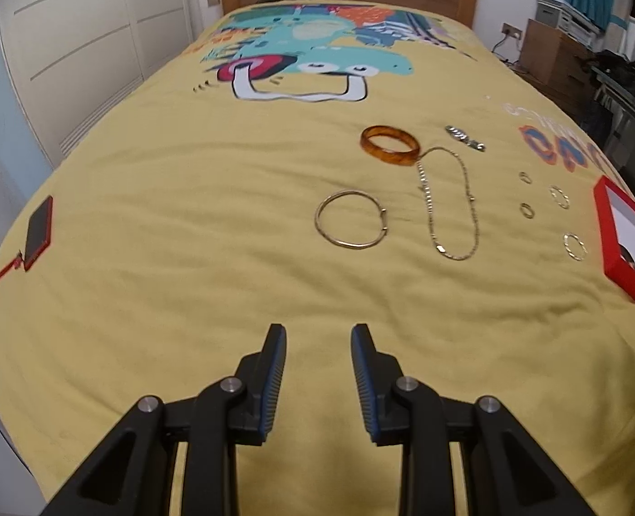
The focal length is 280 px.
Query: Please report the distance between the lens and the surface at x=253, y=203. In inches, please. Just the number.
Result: 10.6
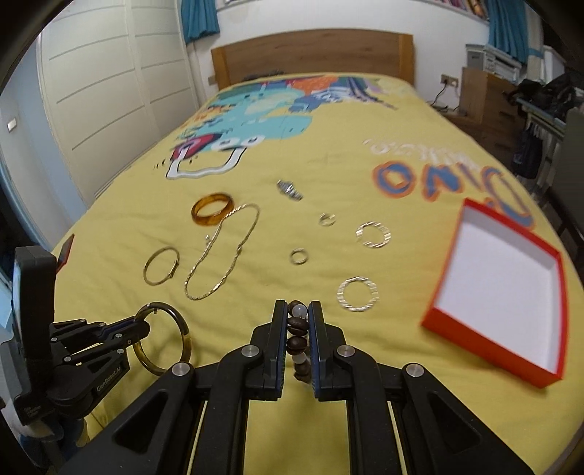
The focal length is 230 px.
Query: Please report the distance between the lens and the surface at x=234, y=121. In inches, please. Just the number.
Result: 29.9
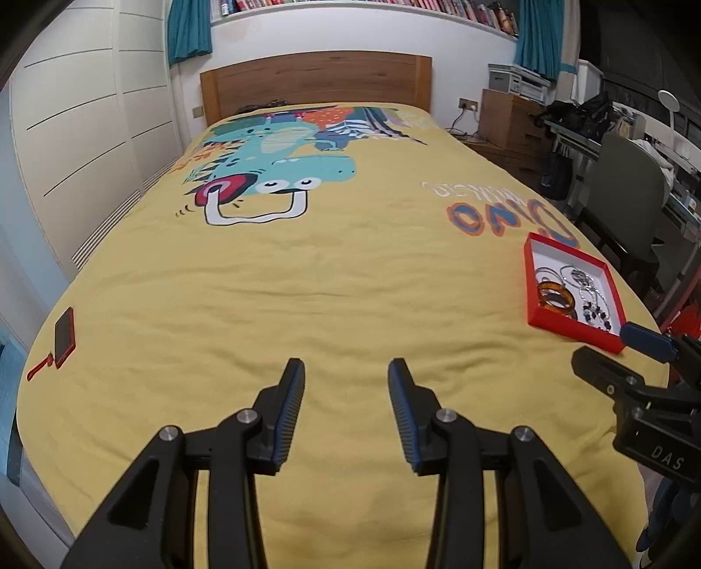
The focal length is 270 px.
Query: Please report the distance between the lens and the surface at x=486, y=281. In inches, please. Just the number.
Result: 14.7
